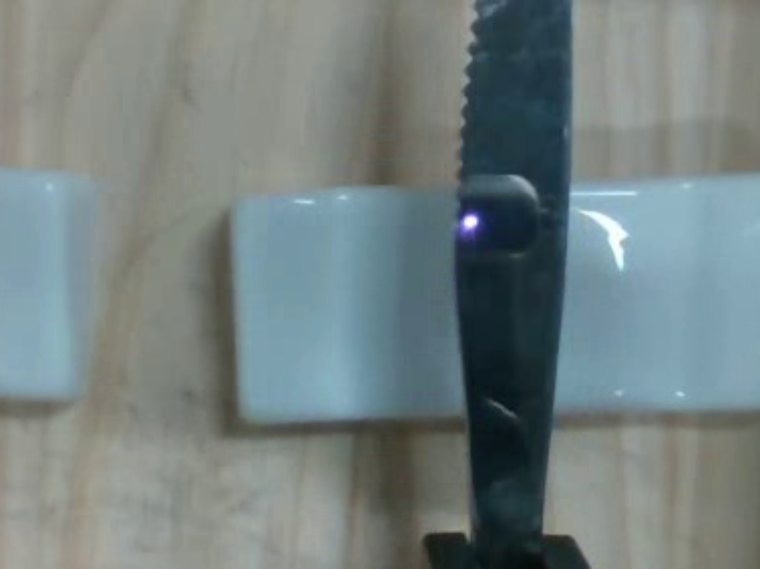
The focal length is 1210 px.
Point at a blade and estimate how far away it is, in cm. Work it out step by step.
Pixel: (515, 139)
Edge pixels: (457, 225), (565, 229)
Span in the image = √((565 − 457)² + (229 − 225)²) = 108 px
Real span ≈ 1.5 cm
Distance from the camera = focal length × real span ÷ span in the image = 1210 × 1.5 ÷ 108 = 16.8 cm
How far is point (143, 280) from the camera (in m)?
0.246
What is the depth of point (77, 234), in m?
0.232
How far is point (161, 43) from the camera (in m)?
0.244
